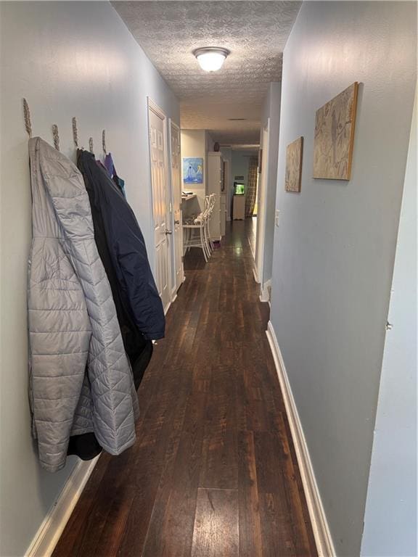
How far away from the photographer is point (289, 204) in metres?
2.39

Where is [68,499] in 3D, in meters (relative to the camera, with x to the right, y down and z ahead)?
(-0.61, 0.96, 1.56)

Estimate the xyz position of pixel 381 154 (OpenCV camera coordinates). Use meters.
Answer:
(0.45, -0.33, 0.94)

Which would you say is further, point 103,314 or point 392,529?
point 103,314

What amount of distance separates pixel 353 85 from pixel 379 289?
2.16ft

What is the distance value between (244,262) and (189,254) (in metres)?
1.23

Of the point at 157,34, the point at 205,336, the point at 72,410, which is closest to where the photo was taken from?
the point at 72,410

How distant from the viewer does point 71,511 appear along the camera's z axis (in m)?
1.57

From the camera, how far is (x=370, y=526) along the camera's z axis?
3.38ft

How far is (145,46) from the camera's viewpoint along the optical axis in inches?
105

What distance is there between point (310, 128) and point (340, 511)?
1665mm

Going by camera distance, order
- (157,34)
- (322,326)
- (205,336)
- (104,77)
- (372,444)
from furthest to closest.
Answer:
(205,336) > (157,34) > (104,77) > (322,326) > (372,444)

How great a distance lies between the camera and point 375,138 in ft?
3.21

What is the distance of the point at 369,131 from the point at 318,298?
737 mm

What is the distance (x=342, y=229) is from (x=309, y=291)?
55 cm

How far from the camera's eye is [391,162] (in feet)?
2.89

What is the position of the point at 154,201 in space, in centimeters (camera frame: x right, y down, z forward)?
(-50, -70, 330)

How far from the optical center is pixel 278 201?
9.84 ft

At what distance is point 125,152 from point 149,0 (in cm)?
84

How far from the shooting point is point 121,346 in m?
1.35

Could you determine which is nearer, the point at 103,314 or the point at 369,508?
the point at 369,508

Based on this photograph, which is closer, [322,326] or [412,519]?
[412,519]

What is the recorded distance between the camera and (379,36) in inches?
37.9
